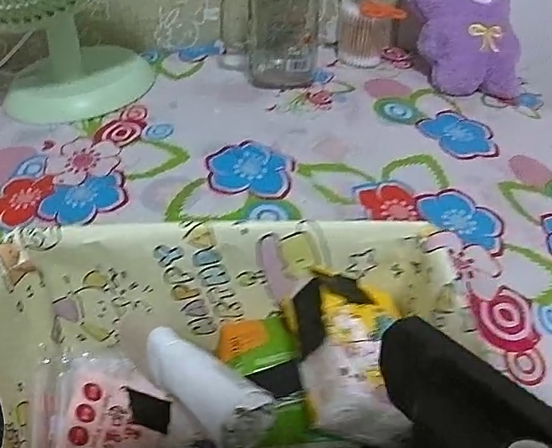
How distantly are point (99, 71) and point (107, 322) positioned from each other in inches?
14.85

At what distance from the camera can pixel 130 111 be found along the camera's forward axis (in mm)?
501

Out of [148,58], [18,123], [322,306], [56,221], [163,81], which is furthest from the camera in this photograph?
[148,58]

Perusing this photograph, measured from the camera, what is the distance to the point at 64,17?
41.3 centimetres

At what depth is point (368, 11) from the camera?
0.540 metres

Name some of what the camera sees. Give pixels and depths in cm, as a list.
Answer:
- yellow cartoon pack (347, 364): 17.5 cm
- green pack (259, 343): 22.3 cm
- purple plush toy (464, 13): 53.0 cm
- flowered worktop (251, 172): 42.1 cm
- fabric bin (0, 297): 18.9 cm
- white rolled sock (201, 381): 17.9 cm

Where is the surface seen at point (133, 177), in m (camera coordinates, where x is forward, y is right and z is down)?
(0.412, -0.117, -0.039)

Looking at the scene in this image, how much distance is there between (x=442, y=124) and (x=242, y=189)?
0.232m

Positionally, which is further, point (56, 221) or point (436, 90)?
point (436, 90)

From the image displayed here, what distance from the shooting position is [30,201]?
1.256 ft

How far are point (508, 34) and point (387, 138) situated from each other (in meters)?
0.240

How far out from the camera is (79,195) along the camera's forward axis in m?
0.392

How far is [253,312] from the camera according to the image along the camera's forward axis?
24.0 centimetres

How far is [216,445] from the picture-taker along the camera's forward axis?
0.171 m

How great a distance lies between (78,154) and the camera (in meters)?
0.439

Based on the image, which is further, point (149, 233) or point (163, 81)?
point (163, 81)

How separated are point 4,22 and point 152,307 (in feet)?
1.063

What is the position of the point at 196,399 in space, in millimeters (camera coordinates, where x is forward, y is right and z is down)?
(177, -28, 63)
